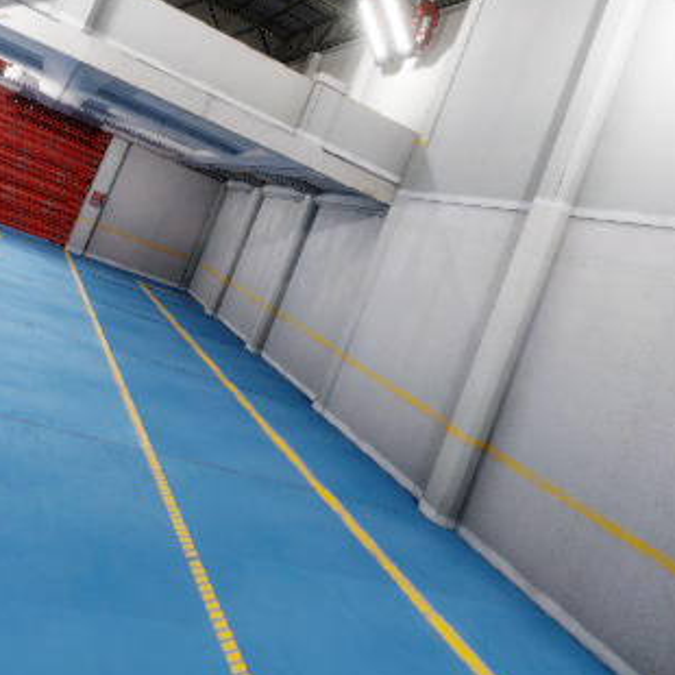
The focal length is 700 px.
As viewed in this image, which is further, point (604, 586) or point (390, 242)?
point (390, 242)

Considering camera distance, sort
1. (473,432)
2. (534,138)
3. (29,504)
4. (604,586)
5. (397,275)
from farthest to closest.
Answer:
(397,275), (534,138), (473,432), (604,586), (29,504)

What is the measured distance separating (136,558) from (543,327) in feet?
17.2

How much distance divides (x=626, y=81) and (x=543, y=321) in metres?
3.12

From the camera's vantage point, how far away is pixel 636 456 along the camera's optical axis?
6.82m

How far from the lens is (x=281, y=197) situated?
17.6 m

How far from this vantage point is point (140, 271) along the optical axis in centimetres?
2237

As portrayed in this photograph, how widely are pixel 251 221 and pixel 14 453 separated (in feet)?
45.9

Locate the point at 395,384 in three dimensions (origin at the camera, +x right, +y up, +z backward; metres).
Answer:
(0.86, -0.61, -10.62)

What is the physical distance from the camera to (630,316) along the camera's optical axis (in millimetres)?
7255

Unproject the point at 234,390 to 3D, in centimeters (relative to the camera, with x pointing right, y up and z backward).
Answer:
(-163, -75, -1133)

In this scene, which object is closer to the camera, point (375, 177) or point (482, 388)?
point (482, 388)

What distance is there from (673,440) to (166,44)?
8668 millimetres

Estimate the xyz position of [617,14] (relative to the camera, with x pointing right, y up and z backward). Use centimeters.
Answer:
(355, 410, -822)

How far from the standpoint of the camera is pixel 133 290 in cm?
1818

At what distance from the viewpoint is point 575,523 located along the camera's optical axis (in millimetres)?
7243

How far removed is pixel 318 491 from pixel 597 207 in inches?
179

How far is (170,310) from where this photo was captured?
17.3 metres

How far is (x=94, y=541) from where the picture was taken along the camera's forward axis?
16.5ft

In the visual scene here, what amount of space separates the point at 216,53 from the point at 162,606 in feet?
28.1

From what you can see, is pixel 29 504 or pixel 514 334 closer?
pixel 29 504

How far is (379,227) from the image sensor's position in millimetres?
12869

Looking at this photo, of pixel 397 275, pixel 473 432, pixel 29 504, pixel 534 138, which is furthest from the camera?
pixel 397 275
